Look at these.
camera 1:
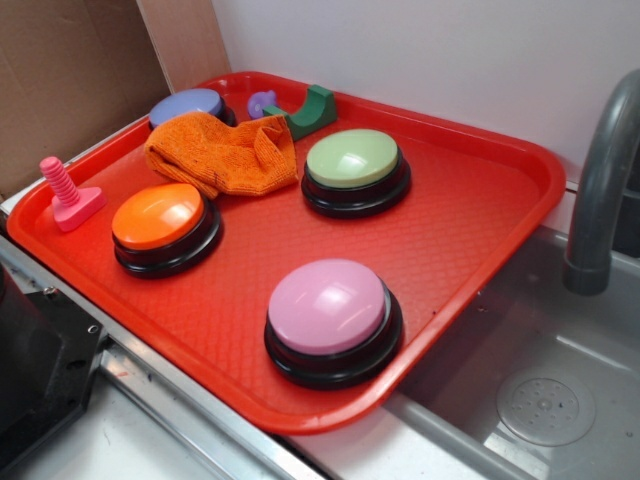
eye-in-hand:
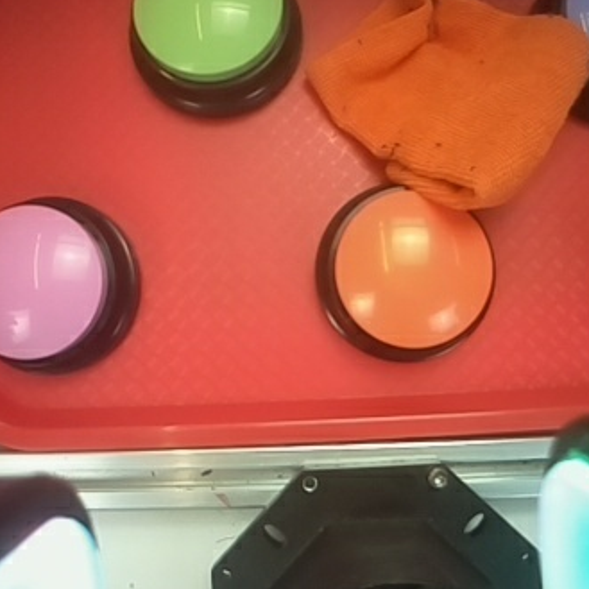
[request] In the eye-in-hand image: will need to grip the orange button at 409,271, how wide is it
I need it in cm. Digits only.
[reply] 8.0
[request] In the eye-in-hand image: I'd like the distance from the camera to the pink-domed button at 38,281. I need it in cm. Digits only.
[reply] 25.8
